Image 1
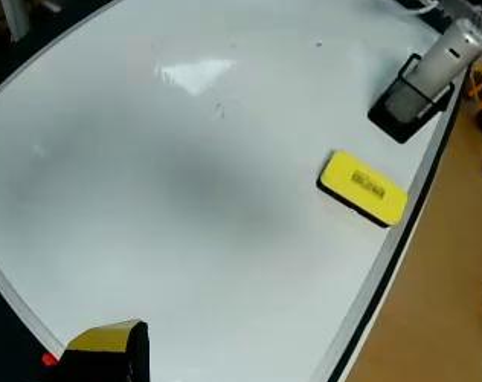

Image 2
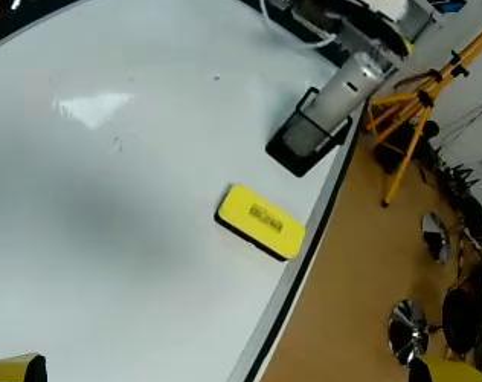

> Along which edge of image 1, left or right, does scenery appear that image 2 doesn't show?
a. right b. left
b
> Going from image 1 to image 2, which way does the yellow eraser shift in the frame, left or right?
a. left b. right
a
